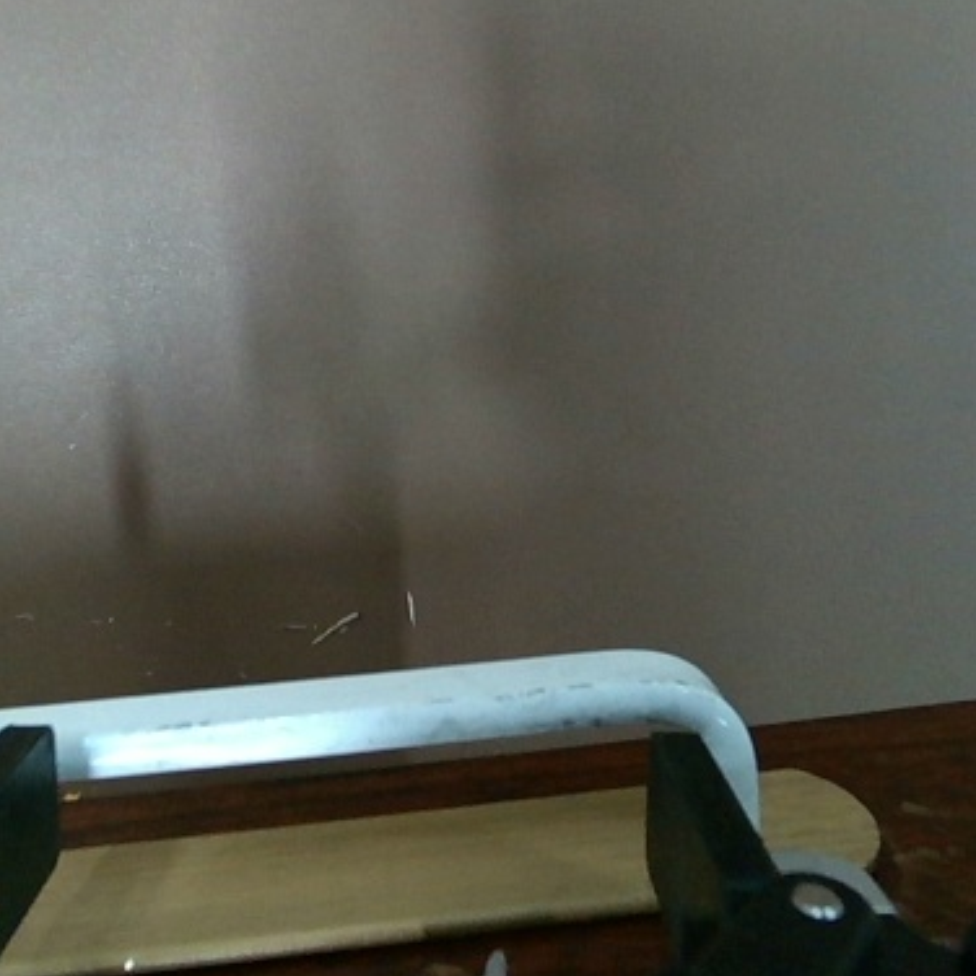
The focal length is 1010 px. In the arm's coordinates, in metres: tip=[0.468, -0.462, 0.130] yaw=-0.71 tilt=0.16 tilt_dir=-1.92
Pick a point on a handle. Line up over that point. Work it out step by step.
Handle: pixel (203, 741)
Spot straight below the gripper: (356, 473)
Gap right in the picture: about -0.022 m
Gap up in the picture: about 0.010 m (as if seen from straight overhead; perspective puts the point's pixel below the landing spot)
Picture right, in the arm's axes = (cos(yaw), sin(yaw)) = (cos(-0.71), sin(-0.71)) = (0.758, -0.652)
Picture up, in the arm's axes = (-sin(yaw), cos(yaw)) = (0.652, 0.758)
Move = gap right * picture right + gap up * picture up = -0.022 * (0.758, -0.652) + 0.010 * (0.652, 0.758) = (-0.010, 0.022) m
Goal = tip + move = (0.468, -0.462) + (-0.010, 0.022) = (0.458, -0.440) m
Length of the move = sqrt((-0.010)^2 + 0.022^2) = 0.024 m
Lined up before the move (within 0.02 m)? 0.024 >= 0.02, so no
